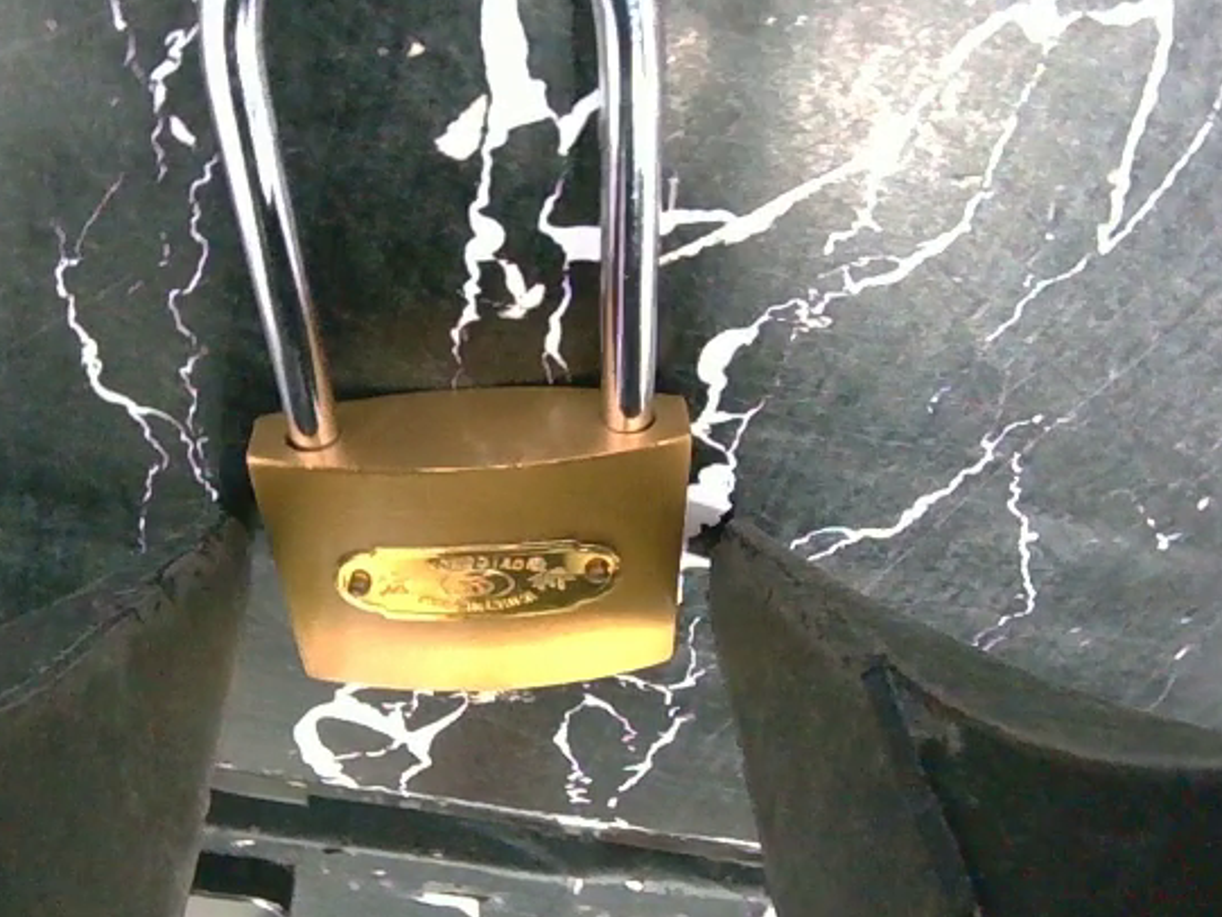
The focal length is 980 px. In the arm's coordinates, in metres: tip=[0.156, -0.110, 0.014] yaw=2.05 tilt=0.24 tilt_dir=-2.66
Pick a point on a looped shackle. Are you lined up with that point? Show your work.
Looped shackle: at (231, 37)
Spot straight below the gripper: (475, 541)
Gap right in the picture ≈ -0.024 m
Gap up in the picture ≈ 0.076 m
Picture right, in the arm's axes = (cos(yaw), sin(yaw)) = (cos(2.05), sin(2.05)) = (-0.461, 0.887)
Picture up, in the arm's axes = (-sin(yaw), cos(yaw)) = (-0.887, -0.461)
Move = gap right × picture right + gap up × picture up = -0.024 × (-0.461, 0.887) + 0.076 × (-0.887, -0.461) = (-0.056, -0.056) m
New position = tip + move = (0.156, -0.110) + (-0.056, -0.056) = (0.100, -0.166) m
Distance to move = √((-0.056)² + (-0.056)²) = 0.079 m
Lined up (within 0.02 m)? 0.079 ≥ 0.02, so no
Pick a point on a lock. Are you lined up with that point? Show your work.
Lock: at (470, 507)
Spot straight below the gripper: (475, 541)
Gap right in the picture ≈ 0.000 m
Gap up in the picture ≈ 0.020 m
Picture right, in the arm's axes = (cos(yaw), sin(yaw)) = (cos(2.05), sin(2.05)) = (-0.461, 0.887)
Picture up, in the arm's axes = (-sin(yaw), cos(yaw)) = (-0.887, -0.461)
Move = gap right × picture right + gap up × picture up = 0.000 × (-0.461, 0.887) + 0.020 × (-0.887, -0.461) = (-0.018, -0.009) m
New position = tip + move = (0.156, -0.110) + (-0.018, -0.009) = (0.138, -0.119) m
Distance to move = √((-0.018)² + (-0.009)²) = 0.02012 m
Lined up (within 0.02 m)? 0.02012 ≥ 0.02, so no
